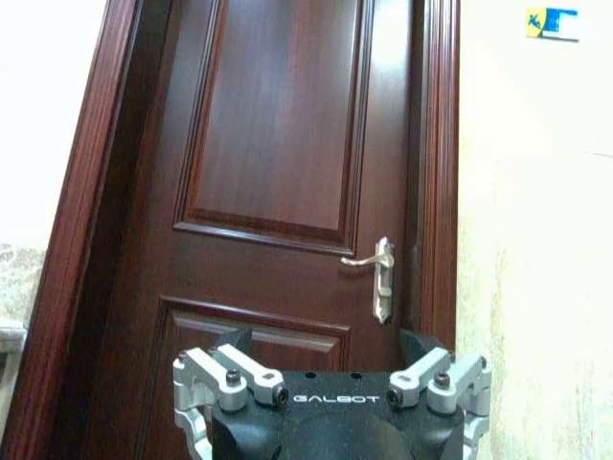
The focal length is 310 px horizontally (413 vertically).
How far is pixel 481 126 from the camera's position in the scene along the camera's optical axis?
2.125 feet

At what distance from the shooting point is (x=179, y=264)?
2.275 ft

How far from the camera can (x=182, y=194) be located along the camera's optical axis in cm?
73.0

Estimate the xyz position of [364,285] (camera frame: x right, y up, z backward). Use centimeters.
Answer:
(12.1, -8.4, -67.9)

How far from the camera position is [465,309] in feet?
1.900

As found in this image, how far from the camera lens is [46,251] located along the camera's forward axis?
0.603 metres

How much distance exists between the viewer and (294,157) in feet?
2.463

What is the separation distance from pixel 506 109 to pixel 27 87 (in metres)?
1.045

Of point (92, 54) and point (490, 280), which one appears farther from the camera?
point (92, 54)

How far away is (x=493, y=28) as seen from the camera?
69.3 cm

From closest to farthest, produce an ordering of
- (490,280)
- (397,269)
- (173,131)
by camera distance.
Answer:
(490,280) < (397,269) < (173,131)

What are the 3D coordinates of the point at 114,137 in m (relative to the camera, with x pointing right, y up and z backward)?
(-0.415, 0.153, -0.664)

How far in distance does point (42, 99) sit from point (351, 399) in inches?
34.59

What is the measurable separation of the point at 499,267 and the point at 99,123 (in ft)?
2.748

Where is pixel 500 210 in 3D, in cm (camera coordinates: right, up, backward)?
(37.8, 3.4, -61.1)

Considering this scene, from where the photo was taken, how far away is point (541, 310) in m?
0.571

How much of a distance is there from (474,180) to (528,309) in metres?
0.205

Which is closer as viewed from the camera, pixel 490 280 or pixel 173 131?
pixel 490 280

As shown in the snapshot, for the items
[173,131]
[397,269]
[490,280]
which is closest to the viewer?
[490,280]

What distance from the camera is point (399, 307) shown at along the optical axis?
26.08 inches

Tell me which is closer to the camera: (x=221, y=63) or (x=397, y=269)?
(x=397, y=269)

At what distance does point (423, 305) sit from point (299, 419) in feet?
1.708

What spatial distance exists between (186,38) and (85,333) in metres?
0.581
